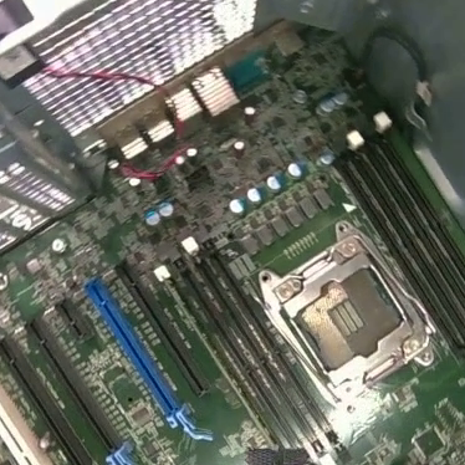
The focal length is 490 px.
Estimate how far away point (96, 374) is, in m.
0.292
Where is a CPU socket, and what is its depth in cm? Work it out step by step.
Position in the image: (351, 321)
Endpoints: (298, 353), (396, 278)
Apparent size = √((396 − 298)² + (353 − 278)²) = 123 px
Actual size ≈ 7.6 cm
Distance = focal length × actual size ÷ apparent size = 490 × 7.6 ÷ 123 = 30.3 cm
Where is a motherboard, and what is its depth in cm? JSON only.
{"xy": [285, 291], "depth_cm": 29.4}
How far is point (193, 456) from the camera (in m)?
0.293
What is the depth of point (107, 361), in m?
0.292
